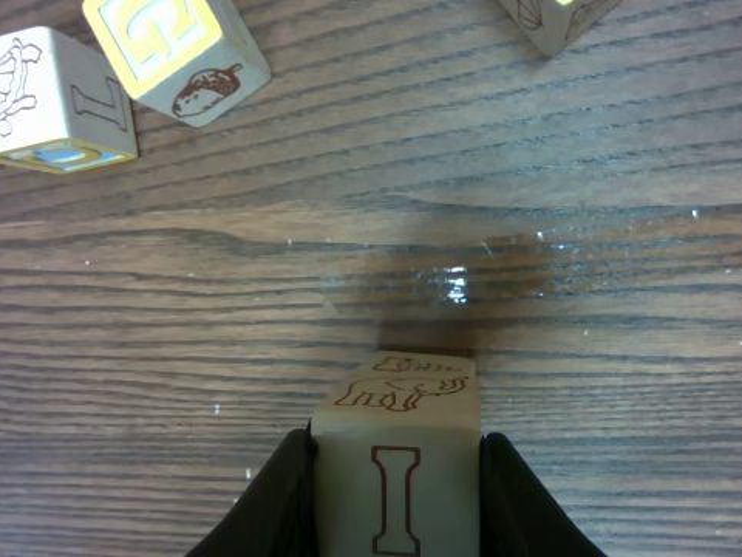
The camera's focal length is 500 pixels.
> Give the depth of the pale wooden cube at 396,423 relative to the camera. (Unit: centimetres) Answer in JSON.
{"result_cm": 8.4}
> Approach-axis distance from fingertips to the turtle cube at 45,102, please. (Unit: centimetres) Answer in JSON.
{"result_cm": 6.7}
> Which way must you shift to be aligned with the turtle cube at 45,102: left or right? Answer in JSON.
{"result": "left"}
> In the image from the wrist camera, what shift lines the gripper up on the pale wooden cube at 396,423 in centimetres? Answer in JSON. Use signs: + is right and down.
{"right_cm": -0.3, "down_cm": -1.4}
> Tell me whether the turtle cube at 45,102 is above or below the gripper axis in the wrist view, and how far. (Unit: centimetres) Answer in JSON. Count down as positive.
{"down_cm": -5.8}
